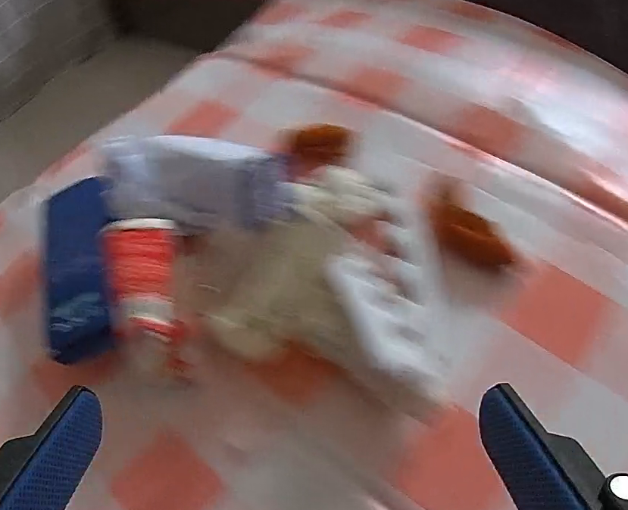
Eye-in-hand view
Operator: Say which is nearer to the lens: the white tray located at (391, 305) or the point at (235, 95). Format: JSON
Robot: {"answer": "white tray located at (391, 305)"}
Operator: So how far away from us is the red cup located at (141, 266) in this picture? (in mm) Format: JSON
Robot: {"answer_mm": 259}
Operator: How far from the camera would you say the blue box located at (76, 270) is? (in mm) Format: JSON
Robot: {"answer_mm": 288}
Operator: Say whether the point at (467, 188) sits closer to the lens than the point at (3, 141) does. Format: JSON
Robot: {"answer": true}
Operator: The point at (453, 37): more than 300 mm from the lens or not? Format: JSON
Robot: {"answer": true}
